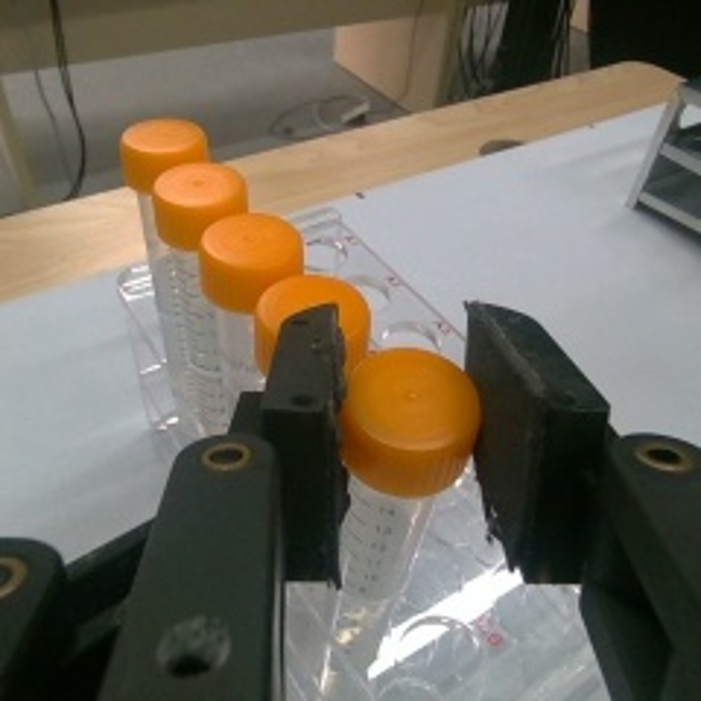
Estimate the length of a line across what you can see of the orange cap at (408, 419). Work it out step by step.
Actual size ≈ 2.2 cm
Endpoints: (384, 492), (431, 353)
Size in pixels = √((431 − 384)² + (492 − 353)²) = 147 px
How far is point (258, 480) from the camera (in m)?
0.07
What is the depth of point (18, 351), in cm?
26.4
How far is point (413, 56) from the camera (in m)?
1.84
